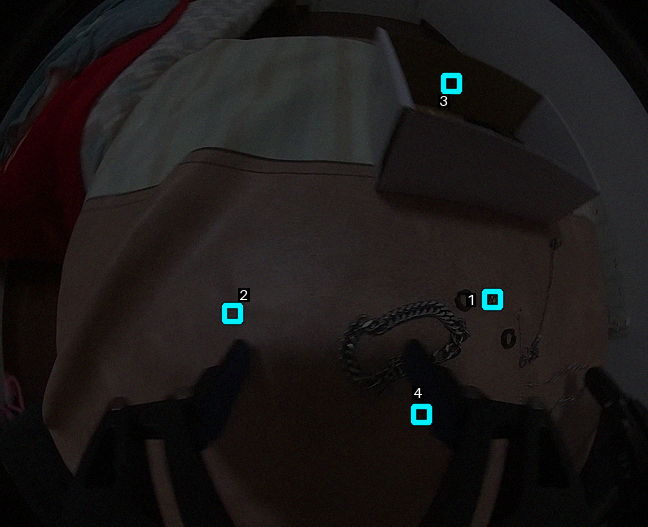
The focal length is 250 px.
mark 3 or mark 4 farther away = mark 3
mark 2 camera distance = 12.9 cm
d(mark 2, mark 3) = 25.4 cm
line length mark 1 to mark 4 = 8.7 cm
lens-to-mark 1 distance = 13.8 cm
